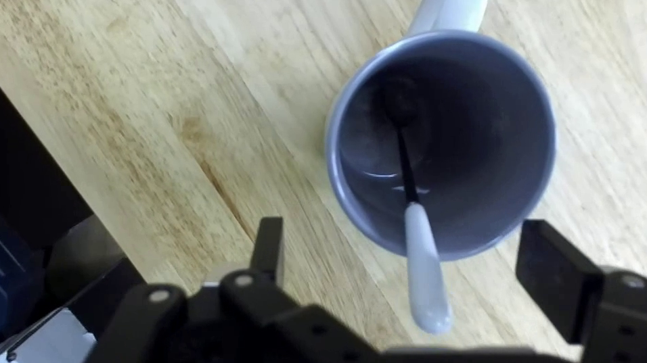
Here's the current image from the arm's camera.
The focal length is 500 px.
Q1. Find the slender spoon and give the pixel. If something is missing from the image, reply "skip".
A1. (423, 269)

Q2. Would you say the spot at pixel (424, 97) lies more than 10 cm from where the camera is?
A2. yep

